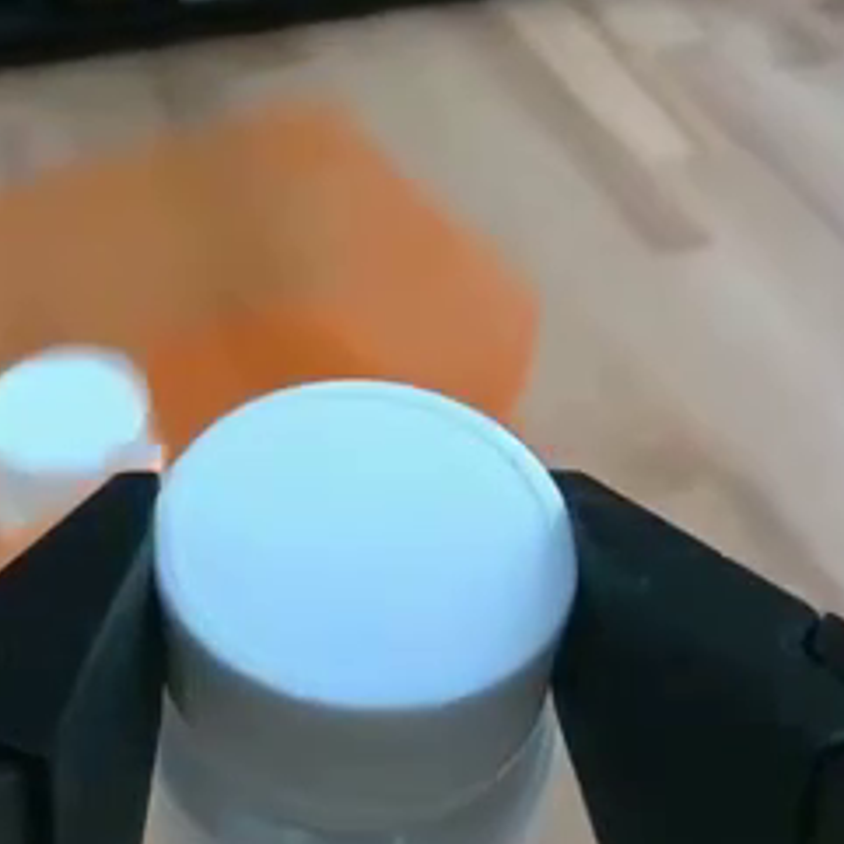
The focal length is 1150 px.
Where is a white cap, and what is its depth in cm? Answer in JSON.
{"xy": [362, 520], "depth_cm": 9.5}
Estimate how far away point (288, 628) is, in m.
0.088
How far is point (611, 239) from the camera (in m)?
0.393
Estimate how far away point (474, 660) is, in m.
0.086
